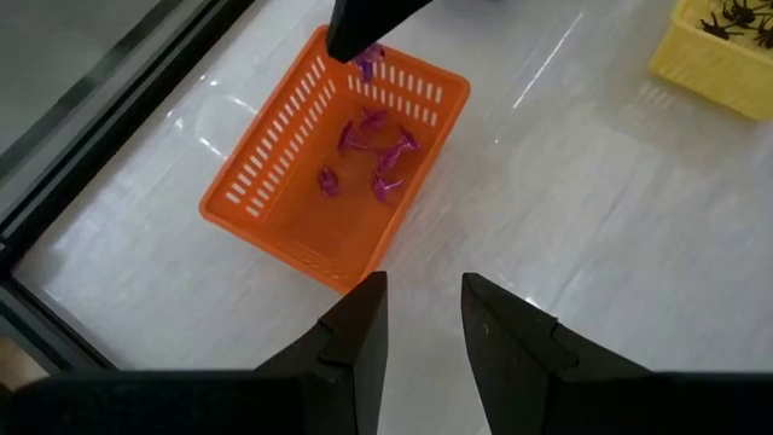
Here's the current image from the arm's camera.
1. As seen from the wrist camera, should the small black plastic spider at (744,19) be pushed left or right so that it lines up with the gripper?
Left
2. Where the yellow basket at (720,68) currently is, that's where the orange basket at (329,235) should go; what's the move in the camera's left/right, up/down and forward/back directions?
Right 265 mm / up 112 mm / back 21 mm
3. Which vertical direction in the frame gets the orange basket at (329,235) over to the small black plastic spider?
Up
